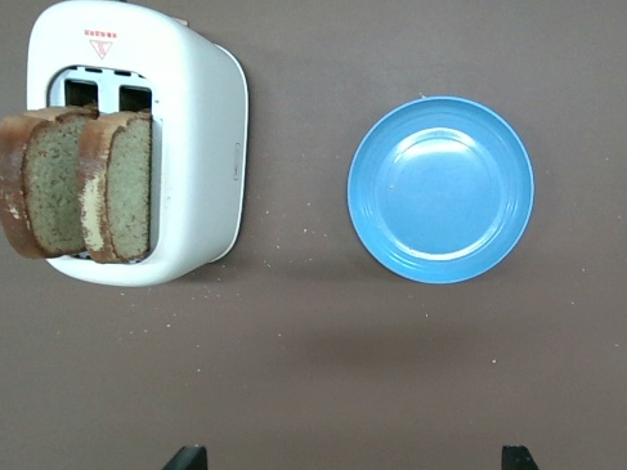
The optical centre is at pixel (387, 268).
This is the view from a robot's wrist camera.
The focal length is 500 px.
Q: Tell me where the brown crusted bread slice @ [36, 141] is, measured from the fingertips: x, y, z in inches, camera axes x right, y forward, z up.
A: -8.7, 6.3, 5.7
